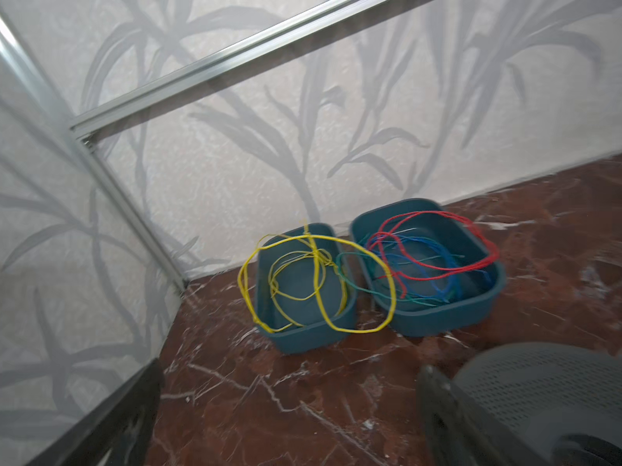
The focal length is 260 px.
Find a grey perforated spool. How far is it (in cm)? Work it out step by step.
Pixel: (556, 390)
Edge pixels: (556, 444), (562, 345)
Span in pixels = sqrt((562 - 556)^2 + (444 - 345)^2) = 99 px
Physical span: about 8.6 cm
Distance = focal length * physical span / span in pixels = 260 * 8.6 / 99 = 22.6 cm
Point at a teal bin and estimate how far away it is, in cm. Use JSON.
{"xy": [294, 340], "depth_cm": 38.3}
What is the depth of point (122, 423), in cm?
7.6
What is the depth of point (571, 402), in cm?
21.8
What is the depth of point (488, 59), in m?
0.469
